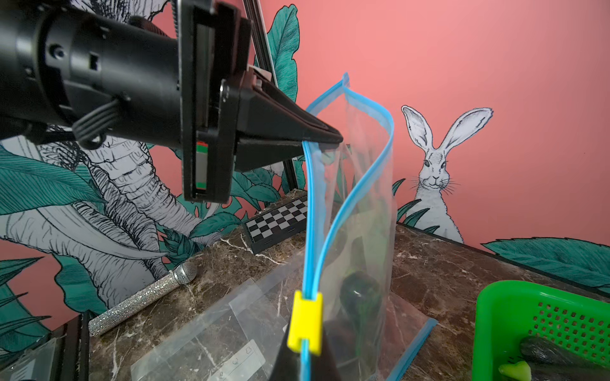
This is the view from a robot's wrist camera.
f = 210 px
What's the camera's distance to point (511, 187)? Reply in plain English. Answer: Looks like 413 mm.
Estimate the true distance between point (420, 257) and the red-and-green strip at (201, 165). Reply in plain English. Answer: Around 516 mm, point to point.
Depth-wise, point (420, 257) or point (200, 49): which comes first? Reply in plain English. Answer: The nearer one is point (200, 49).
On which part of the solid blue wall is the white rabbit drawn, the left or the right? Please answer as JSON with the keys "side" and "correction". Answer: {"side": "right", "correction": "The wall behind the rabbit is pink, not blue."}
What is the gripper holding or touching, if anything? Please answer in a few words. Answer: The edge of a clear bag
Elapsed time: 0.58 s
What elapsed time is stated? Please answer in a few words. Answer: 0.58 s
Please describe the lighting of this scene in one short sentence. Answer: The scene is brightly lit, and the main objects are clearly visible.
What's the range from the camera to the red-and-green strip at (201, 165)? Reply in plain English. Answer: The depth is 117 mm.
